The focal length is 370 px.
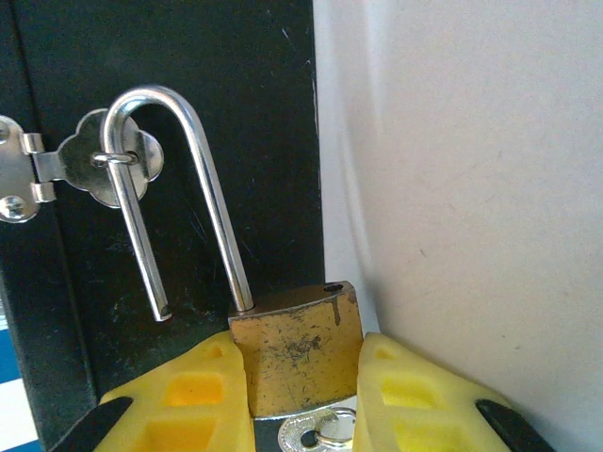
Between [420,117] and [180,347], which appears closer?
[420,117]

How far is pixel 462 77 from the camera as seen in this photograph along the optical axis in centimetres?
6.2

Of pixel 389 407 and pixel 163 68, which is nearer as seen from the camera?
pixel 389 407

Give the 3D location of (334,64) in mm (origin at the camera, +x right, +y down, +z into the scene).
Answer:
(9, -42, 96)

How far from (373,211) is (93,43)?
7.8cm

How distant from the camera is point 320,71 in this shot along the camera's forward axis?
0.101 m

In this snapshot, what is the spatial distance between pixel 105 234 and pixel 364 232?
0.067 m

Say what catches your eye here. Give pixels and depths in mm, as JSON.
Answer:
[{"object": "padlock", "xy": [297, 344], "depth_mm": 80}, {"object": "shackle", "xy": [212, 193], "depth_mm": 81}, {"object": "key", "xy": [320, 432], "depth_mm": 100}, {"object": "hasp", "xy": [95, 165], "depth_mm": 86}]

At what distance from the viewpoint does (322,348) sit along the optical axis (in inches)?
3.20

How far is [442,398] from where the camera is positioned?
0.068m

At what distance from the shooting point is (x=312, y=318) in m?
0.081

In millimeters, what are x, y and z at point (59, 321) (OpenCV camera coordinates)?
(-63, 26, 97)

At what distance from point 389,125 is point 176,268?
2.56 inches

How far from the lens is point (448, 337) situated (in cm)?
7.4

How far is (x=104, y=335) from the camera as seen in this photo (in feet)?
0.329

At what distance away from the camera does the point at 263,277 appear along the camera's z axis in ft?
0.351

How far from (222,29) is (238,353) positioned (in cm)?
7.9
